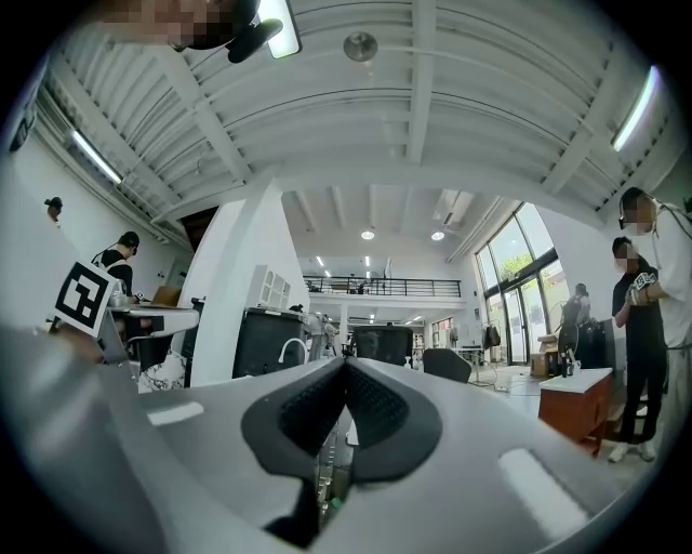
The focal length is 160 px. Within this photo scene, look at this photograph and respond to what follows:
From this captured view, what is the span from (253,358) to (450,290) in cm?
759.0

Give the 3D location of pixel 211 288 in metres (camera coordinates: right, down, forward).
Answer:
(-1.065, 0.085, 1.077)

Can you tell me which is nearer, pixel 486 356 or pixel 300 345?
pixel 300 345

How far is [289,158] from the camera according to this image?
1.547 meters

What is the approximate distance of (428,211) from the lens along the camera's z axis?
5.555 m

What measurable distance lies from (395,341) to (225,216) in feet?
8.267

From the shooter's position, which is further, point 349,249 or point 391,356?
point 349,249

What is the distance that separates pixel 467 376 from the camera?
3.128ft

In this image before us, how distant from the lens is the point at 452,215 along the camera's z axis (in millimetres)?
5204

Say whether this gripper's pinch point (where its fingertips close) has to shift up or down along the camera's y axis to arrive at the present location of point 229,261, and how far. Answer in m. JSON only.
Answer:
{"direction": "up", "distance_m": 0.182}

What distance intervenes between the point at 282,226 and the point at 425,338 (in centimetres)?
750.6

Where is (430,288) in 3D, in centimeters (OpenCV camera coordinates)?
(369.6, 47.2, 664.8)

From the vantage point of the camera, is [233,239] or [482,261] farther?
[482,261]

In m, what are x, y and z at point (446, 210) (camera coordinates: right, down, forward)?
(3.567, -2.398, 5.068)

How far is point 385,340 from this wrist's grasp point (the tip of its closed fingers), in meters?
1.228

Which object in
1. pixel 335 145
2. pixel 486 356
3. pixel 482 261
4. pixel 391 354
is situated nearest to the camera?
pixel 391 354

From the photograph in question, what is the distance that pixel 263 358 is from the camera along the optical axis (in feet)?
3.779

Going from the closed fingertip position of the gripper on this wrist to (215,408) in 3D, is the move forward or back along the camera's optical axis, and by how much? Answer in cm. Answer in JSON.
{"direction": "back", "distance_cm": 5.8}

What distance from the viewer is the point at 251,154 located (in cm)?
144.3

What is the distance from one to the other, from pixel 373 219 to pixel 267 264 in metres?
4.935

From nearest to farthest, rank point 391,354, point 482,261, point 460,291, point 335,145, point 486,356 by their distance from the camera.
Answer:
point 391,354 → point 335,145 → point 486,356 → point 482,261 → point 460,291

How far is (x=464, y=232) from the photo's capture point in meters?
5.510

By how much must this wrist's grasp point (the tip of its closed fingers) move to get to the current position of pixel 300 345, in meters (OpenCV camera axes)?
(-0.390, 0.535, 1.215)

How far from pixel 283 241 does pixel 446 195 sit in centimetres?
508.1

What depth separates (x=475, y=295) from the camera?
5.674 m

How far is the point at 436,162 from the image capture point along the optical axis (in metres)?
1.312

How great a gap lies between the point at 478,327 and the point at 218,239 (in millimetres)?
8169
